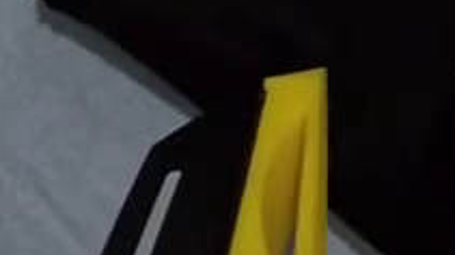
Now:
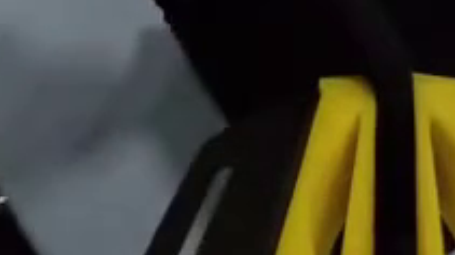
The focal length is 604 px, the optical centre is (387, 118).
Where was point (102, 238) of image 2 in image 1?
out of view
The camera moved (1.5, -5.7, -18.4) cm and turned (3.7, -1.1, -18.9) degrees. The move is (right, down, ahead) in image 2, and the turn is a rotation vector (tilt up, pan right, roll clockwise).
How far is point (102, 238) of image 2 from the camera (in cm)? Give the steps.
In image 1: out of view, so can't triangulate
Depth by eye ~ 46.8 cm
